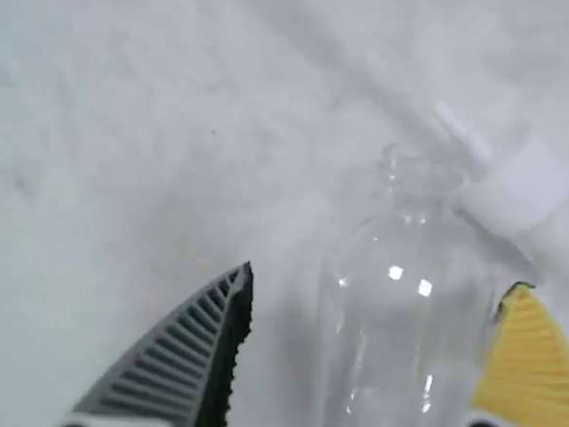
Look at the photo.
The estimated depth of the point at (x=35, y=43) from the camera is 0.161 metres.
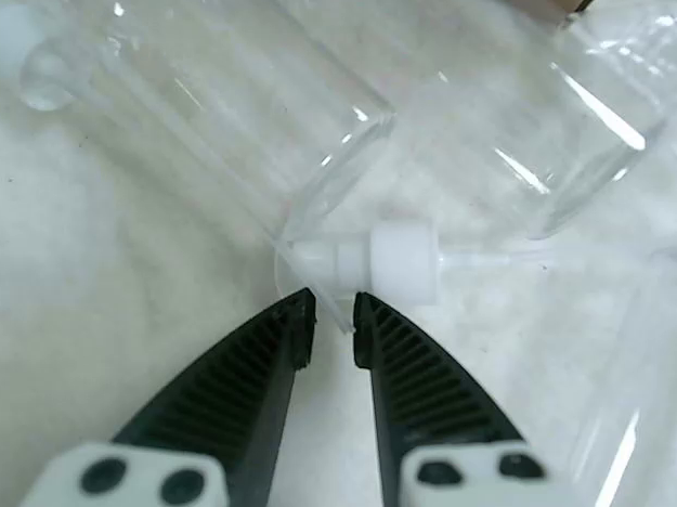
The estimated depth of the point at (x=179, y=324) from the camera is 0.162 metres.
